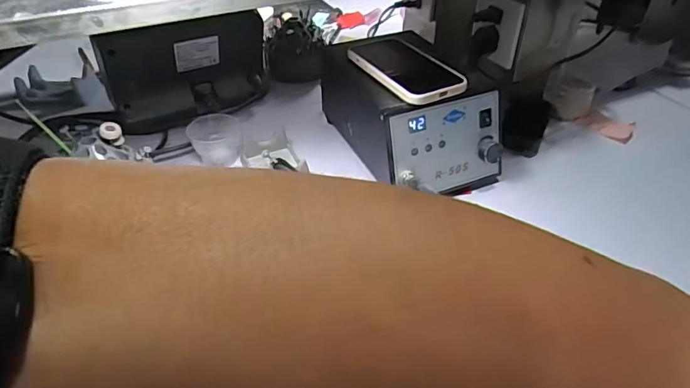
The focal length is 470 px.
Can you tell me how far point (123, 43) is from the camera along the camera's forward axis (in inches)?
22.70

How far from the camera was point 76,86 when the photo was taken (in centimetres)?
71.4

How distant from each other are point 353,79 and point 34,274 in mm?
514

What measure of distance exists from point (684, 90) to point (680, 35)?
0.357 ft

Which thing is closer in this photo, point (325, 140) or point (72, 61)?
point (325, 140)

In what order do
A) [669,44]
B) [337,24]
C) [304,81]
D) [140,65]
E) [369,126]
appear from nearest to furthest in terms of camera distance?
[369,126] < [140,65] < [304,81] < [669,44] < [337,24]

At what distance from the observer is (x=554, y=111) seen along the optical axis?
2.229 ft

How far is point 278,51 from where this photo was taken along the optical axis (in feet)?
2.476

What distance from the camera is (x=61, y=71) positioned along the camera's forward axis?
85.2 cm

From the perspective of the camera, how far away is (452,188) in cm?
53.9

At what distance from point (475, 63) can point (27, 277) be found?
67.5cm

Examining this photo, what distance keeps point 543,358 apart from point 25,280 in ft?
0.321

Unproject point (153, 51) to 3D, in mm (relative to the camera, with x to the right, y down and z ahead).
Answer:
(-248, -185, 608)

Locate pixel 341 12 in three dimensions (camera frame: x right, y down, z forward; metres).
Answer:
(-0.008, -0.397, 1.028)

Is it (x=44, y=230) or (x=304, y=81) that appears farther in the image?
(x=304, y=81)

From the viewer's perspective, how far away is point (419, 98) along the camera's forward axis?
48.2 centimetres

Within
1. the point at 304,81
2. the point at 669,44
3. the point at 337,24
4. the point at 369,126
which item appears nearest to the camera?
the point at 369,126

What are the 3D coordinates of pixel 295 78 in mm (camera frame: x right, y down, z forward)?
(-79, -183, 746)

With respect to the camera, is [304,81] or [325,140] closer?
[325,140]

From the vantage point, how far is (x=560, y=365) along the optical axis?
0.098 m

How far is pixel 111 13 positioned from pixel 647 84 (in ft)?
2.692

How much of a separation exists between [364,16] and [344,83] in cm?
52.5

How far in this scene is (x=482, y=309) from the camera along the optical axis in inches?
3.98
